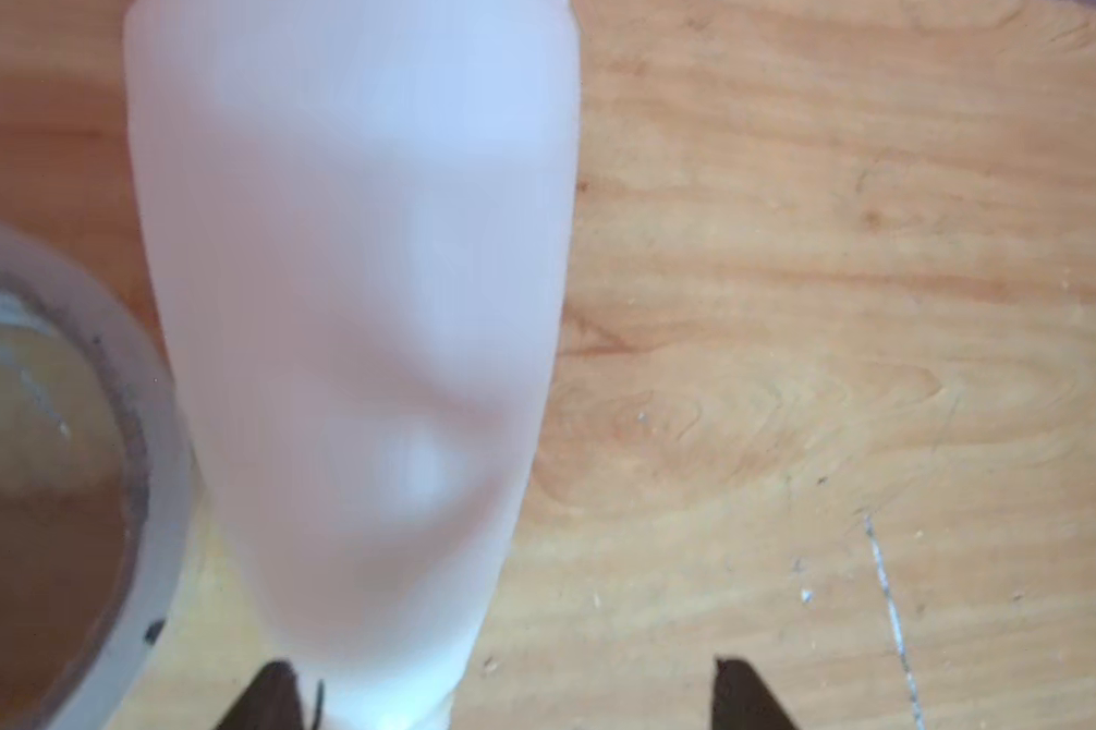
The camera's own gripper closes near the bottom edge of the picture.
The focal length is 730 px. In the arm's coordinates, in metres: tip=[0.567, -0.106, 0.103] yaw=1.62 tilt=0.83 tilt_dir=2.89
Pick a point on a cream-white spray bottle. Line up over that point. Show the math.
Cream-white spray bottle: at (349, 282)
Spot straight below the gripper: (460, 663)
Error right in the image ≈ -0.024 m
Error up in the image ≈ 0.052 m
Image right, in the arm's axes = (cos(yaw), sin(yaw)) = (cos(1.62), sin(1.62)) = (-0.049, 0.999)
Image up, in the arm's axes = (-sin(yaw), cos(yaw)) = (-0.999, -0.049)
Move = error right · image right + error up · image up = -0.024 · (-0.049, 0.999) + 0.052 · (-0.999, -0.049) = (-0.051, -0.027) m
New position = tip + move = (0.567, -0.106) + (-0.051, -0.027) = (0.516, -0.133) m
Distance to move = √((-0.051)² + (-0.027)²) = 0.058 m
Lined up to begin with (within 0.02 m)? 0.058 ≥ 0.02, so no
